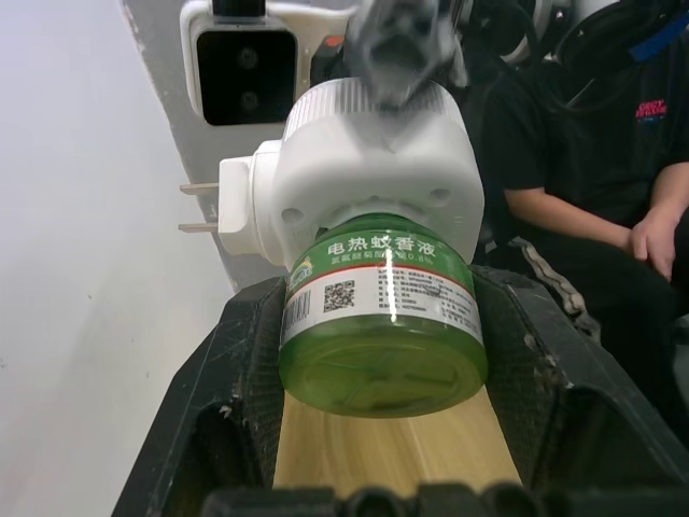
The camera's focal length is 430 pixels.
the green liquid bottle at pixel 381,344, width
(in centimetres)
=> 3.8 cm
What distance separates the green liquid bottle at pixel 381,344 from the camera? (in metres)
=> 0.073 m
